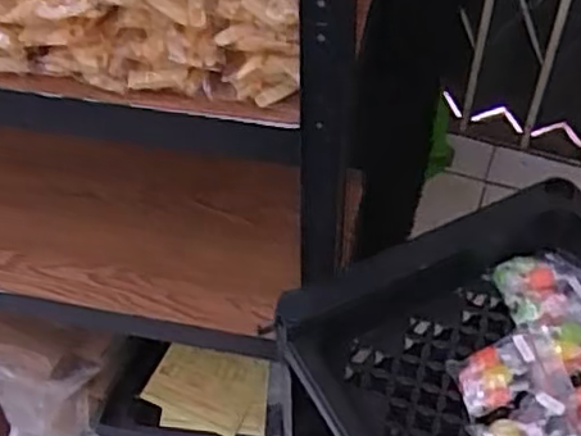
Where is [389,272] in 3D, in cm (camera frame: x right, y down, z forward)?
(7.1, 3.9, 56.2)

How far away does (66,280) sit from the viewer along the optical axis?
3.407 ft

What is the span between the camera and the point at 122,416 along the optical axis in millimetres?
1307

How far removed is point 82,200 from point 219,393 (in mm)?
408

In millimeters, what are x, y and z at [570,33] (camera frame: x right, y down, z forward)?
(615, -406, 1730)

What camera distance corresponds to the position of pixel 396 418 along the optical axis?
21.42 inches

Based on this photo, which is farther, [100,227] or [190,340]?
[100,227]

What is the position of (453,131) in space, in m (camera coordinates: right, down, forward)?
(0.429, -0.229, 2.065)

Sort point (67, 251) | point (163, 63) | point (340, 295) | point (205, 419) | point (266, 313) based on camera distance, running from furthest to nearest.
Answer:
point (205, 419), point (67, 251), point (266, 313), point (163, 63), point (340, 295)

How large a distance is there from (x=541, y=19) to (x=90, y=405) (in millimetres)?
1306

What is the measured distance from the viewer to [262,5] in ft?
2.002

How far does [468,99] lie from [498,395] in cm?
159.8

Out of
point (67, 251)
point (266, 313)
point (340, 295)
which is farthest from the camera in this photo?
point (67, 251)

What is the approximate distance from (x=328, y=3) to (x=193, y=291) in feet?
1.744

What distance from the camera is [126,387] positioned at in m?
1.316

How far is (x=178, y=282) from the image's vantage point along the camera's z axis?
1018 millimetres

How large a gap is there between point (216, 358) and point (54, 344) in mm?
282

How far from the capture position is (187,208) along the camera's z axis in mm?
1129

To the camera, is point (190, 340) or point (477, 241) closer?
point (477, 241)

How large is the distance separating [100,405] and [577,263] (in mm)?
917

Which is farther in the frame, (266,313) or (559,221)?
(266,313)

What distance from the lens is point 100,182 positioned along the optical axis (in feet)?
3.838

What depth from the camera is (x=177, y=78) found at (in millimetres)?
673
